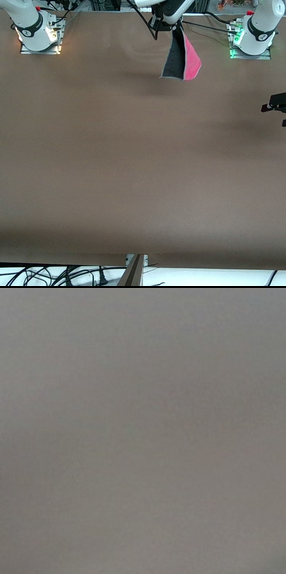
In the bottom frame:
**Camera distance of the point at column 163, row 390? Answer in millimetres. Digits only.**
523

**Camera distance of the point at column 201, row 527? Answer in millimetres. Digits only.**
561

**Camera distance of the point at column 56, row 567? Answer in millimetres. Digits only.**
475

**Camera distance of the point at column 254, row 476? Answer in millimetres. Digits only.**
594

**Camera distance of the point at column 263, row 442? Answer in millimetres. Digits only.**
595

